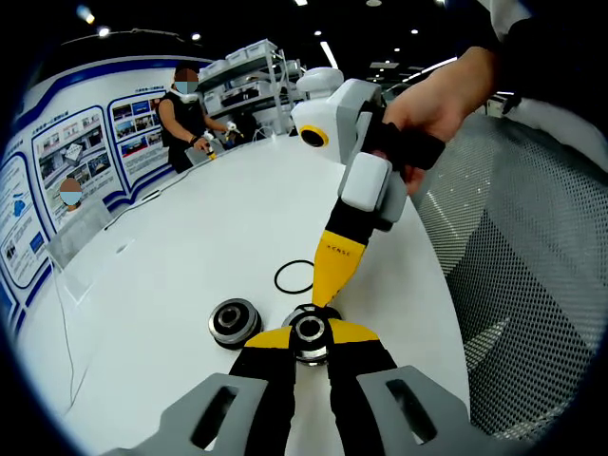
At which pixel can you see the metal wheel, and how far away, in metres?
(311, 329), 0.123 metres

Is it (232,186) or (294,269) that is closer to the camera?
(294,269)

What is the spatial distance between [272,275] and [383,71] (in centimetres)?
652.8

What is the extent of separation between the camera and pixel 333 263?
13.0cm

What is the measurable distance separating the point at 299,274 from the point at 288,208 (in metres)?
0.150

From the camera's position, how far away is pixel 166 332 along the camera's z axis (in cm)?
14.6

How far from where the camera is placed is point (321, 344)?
0.112 meters

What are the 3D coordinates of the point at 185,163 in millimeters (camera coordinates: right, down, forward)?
(-901, -506, 1216)

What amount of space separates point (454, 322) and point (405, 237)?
11.7 centimetres

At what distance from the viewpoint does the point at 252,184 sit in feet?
1.527

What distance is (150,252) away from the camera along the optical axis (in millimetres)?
285

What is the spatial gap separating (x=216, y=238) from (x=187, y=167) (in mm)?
1313

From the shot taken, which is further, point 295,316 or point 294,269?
point 294,269

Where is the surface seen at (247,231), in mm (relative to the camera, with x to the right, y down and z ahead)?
(-88, -2, 280)

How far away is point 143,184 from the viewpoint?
1618 millimetres

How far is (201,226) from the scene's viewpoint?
327 millimetres

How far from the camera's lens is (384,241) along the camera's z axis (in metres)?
0.212

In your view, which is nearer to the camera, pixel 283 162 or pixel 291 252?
pixel 291 252
